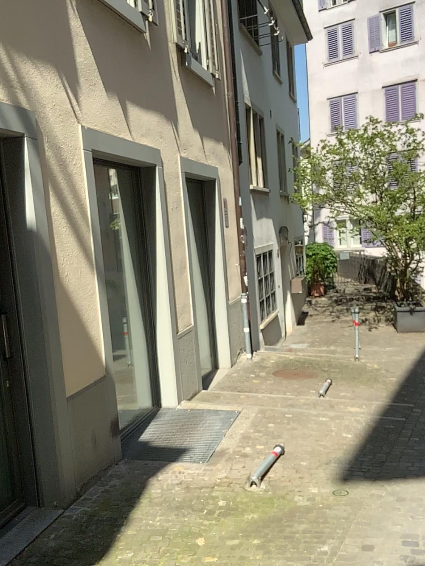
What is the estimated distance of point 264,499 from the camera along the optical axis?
14.7 feet

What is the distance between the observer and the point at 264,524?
405 cm

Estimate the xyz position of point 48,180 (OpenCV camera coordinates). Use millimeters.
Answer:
(-1101, -685, 4640)

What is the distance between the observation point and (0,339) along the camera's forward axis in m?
4.51

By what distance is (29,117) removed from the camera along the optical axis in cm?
444

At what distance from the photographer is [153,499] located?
184 inches

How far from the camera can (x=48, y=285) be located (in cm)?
452

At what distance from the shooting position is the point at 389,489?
4.49 metres

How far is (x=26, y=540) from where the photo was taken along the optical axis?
4092 mm

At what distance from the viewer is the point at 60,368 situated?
4.64m
